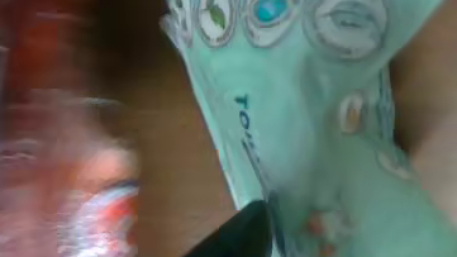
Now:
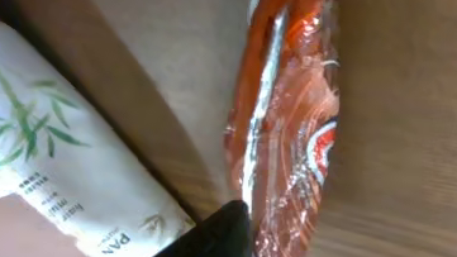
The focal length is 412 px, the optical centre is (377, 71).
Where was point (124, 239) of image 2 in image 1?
out of view
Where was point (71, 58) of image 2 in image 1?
out of view
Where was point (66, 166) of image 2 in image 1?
out of view
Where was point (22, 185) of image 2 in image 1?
out of view
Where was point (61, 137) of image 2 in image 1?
out of view
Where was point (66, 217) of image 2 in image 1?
out of view
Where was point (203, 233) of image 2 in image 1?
on the gripper
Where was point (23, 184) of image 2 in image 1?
out of view
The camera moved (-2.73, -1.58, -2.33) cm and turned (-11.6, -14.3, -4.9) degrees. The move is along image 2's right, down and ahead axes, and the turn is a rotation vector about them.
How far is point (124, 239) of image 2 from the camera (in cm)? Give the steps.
In image 1: out of view, so can't triangulate
Depth by eye ≈ 21.5 cm
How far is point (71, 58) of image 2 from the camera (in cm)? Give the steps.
In image 1: out of view, so can't triangulate
Depth by eye ≈ 21.5 cm
